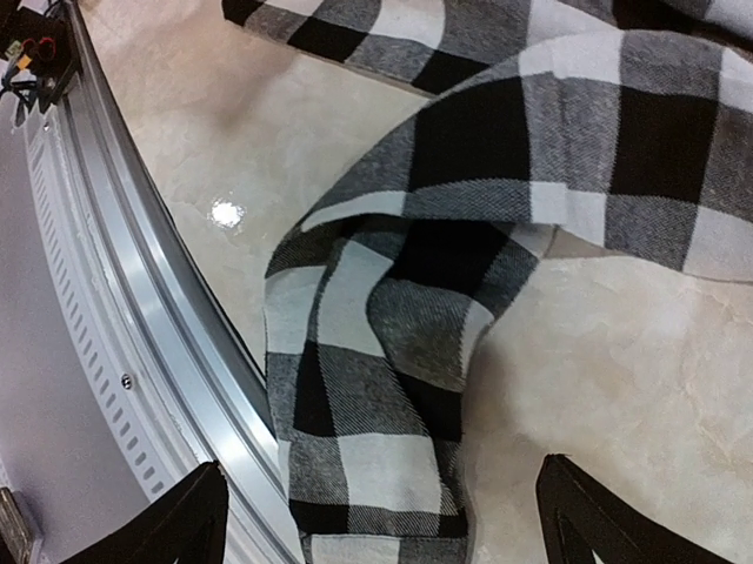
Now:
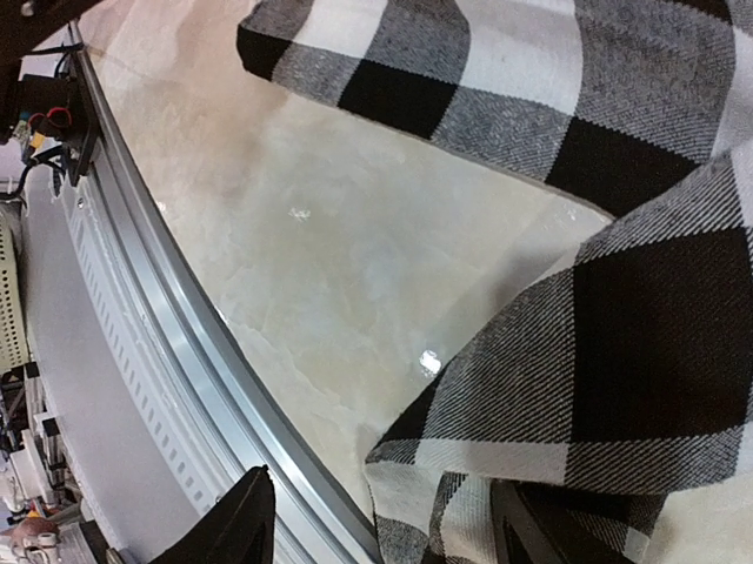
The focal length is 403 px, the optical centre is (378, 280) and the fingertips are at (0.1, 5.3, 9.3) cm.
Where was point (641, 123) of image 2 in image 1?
[478, 51]
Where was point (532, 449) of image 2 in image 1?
[381, 195]
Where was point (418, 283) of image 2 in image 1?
[321, 153]
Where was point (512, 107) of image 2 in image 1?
[398, 43]
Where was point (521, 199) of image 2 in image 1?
[396, 98]
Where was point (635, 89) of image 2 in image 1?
[475, 31]
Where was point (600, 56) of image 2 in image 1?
[454, 12]
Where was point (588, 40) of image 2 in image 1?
[448, 2]
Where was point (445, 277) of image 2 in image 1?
[340, 148]
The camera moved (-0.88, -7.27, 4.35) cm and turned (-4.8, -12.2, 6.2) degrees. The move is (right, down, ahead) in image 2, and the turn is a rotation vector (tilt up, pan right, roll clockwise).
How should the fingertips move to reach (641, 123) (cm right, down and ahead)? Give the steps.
Match in image 1: (478, 51)
Lens distortion: too large to triangulate
Depth by eye ≈ 8.4 cm
Right of the camera ≈ 6.9 cm
Down from the camera ≈ -4.1 cm
From the fingertips = (right, down, depth) - fingertips = (6.9, -4.1, 8.4) - (0.1, 5.3, 9.3) = (6.8, -9.4, -0.9) cm
Between the fingers? no
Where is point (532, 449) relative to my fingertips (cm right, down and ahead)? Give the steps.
Match in image 1: (381, 195)
Lens distortion: large, but it has little effect on this depth
Without the rotation = (381, 195) rotated by (4.8, 12.2, -6.2) degrees = (458, 152)
Shift in y = 152 - 449 = -297 px
Pixels from centre = 152 - 280 = -128 px
Depth = (focal length * move down - pixels from centre * move ahead) / shift = (403 * (-7.27) - (-128) * 4.35) / (-297) = (-2929.81 - (-556.8)) / (-297) = -2373.01 / (-297) = 8.0 cm
Right of the camera ≈ 3.4 cm
Down from the camera ≈ 3.8 cm
From the fingertips = (right, down, depth) - fingertips = (3.4, 3.8, 8.0) - (0.1, 5.3, 9.3) = (3.3, -1.5, -1.3) cm
Between the fingers? no
